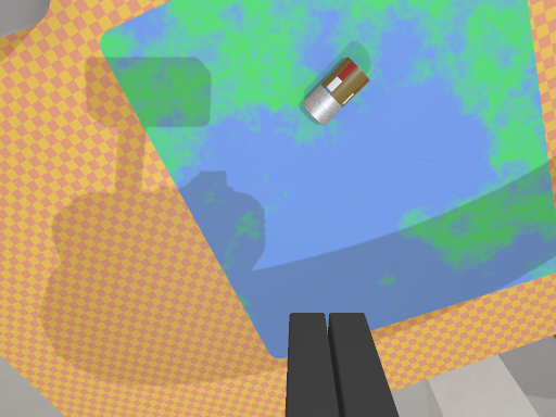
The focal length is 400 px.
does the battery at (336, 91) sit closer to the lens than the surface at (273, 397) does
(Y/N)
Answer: Y
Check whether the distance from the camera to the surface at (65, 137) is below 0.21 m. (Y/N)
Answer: N
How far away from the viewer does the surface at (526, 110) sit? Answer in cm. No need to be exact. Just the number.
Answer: 35
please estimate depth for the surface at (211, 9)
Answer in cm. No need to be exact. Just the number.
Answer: 31
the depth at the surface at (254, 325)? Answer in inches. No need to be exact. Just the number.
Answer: 17
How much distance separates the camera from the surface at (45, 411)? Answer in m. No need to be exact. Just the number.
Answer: 1.72
